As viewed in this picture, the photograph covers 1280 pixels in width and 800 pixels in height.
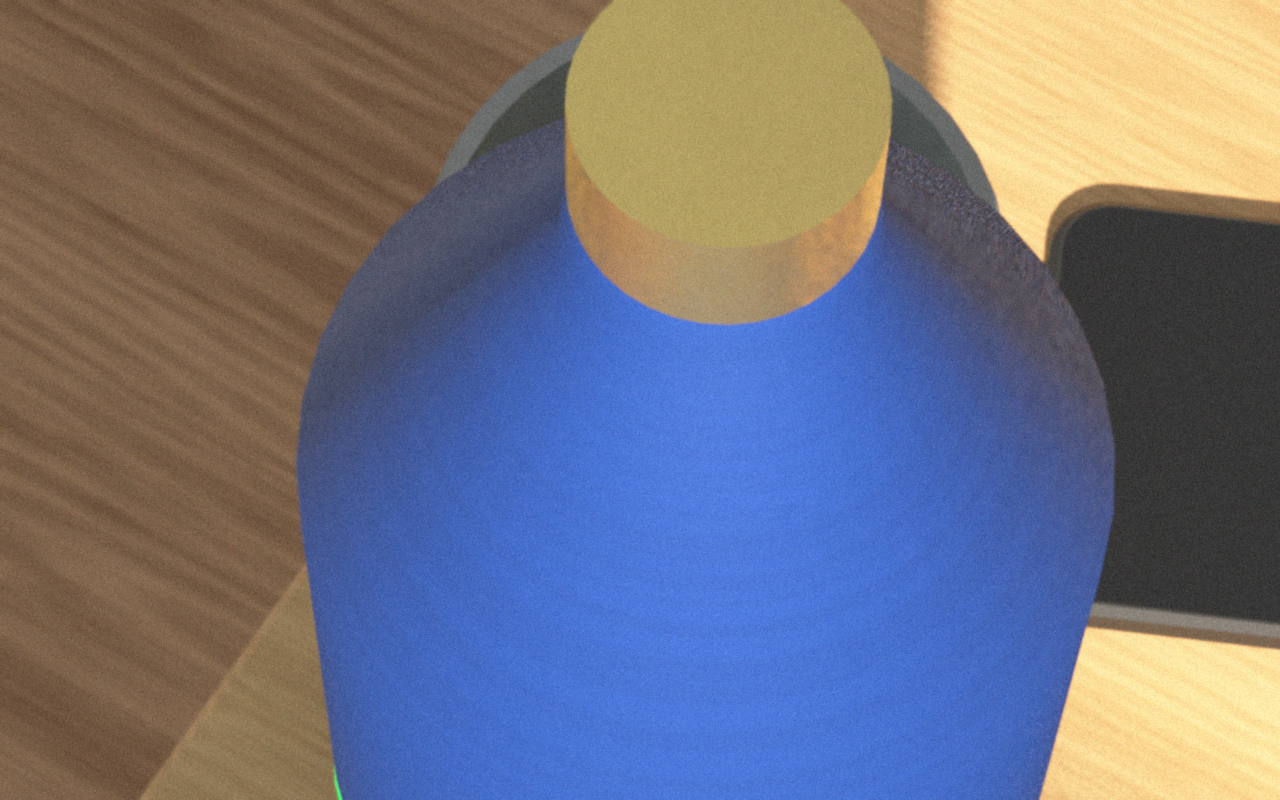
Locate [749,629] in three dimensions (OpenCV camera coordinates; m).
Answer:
(0.011, 0.023, 0.450)

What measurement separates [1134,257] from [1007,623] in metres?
0.289

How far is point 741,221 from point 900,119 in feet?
0.793

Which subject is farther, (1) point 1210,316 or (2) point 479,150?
(1) point 1210,316

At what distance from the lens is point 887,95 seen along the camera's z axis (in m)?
0.415

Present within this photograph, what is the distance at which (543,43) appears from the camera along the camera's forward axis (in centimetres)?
150.9

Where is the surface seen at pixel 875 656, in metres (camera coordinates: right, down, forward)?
(0.024, 0.026, 0.457)

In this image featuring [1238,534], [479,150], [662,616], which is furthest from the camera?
[1238,534]

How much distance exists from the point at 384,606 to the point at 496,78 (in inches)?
41.02

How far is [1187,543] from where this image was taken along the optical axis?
727mm

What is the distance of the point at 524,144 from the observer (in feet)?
1.576

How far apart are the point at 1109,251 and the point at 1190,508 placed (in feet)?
0.156

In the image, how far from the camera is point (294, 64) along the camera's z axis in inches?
59.23

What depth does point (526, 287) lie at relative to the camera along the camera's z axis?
442 mm

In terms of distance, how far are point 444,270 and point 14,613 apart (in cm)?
97.7

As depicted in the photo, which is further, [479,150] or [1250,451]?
[1250,451]

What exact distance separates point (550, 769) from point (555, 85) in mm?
201

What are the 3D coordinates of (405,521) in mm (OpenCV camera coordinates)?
(-24, 12, 464)

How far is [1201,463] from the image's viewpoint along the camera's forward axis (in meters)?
0.733

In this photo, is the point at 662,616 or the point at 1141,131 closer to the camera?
the point at 662,616

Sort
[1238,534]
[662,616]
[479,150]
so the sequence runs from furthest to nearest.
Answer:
1. [1238,534]
2. [479,150]
3. [662,616]

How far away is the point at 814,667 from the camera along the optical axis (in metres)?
0.455

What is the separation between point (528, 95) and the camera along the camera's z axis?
0.644m
